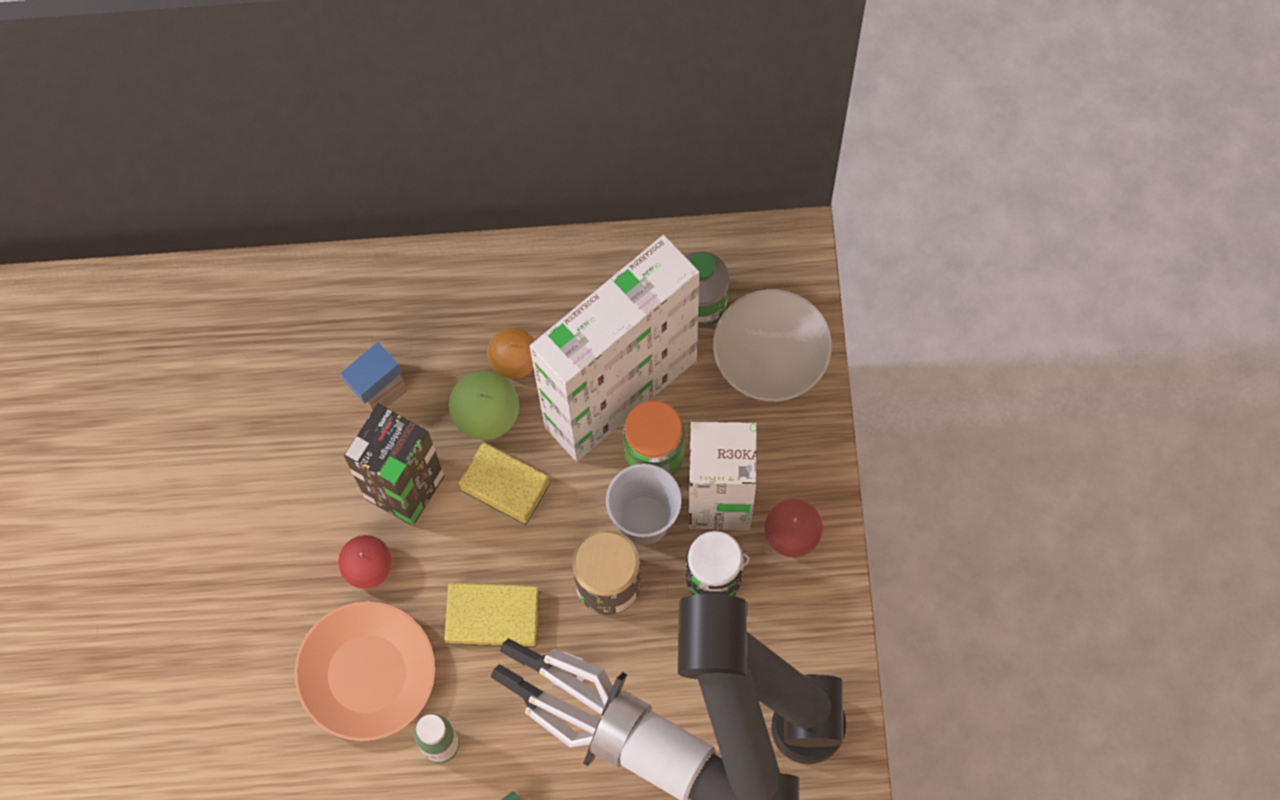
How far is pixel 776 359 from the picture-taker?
2714mm

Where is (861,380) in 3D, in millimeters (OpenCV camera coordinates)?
(342, -30, 3567)

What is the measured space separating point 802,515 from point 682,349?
0.766ft

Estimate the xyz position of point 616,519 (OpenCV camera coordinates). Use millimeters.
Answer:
(-27, 135, 2610)

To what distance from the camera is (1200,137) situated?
3680 mm

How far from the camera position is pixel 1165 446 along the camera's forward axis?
352.8 cm

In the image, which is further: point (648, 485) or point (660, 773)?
point (648, 485)

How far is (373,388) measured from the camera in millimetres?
2639

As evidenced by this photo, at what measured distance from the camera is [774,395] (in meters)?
2.684

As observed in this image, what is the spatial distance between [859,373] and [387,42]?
137.6 centimetres

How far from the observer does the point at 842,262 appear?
3625mm

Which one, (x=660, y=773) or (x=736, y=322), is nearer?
(x=660, y=773)

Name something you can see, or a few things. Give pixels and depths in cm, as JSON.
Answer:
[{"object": "box", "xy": [722, 475], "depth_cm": 247.1}, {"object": "bowl", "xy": [772, 345], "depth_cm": 271.9}]

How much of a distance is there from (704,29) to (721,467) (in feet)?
1.523

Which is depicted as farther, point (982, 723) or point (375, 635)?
point (982, 723)

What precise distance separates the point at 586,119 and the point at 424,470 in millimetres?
433

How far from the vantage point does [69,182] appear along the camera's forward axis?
2.657 metres

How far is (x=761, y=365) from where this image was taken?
2712 mm
